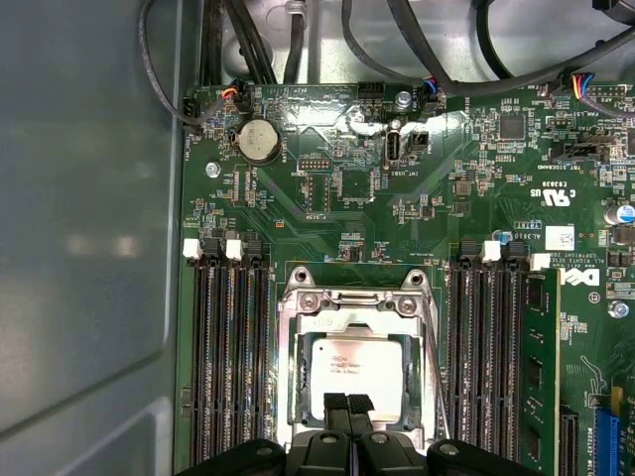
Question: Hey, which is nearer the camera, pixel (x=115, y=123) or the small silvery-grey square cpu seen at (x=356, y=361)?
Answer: pixel (x=115, y=123)

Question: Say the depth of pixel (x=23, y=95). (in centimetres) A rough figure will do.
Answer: 11 centimetres

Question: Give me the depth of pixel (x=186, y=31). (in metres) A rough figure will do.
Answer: 0.20 metres

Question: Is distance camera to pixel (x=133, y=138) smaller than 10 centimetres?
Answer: no

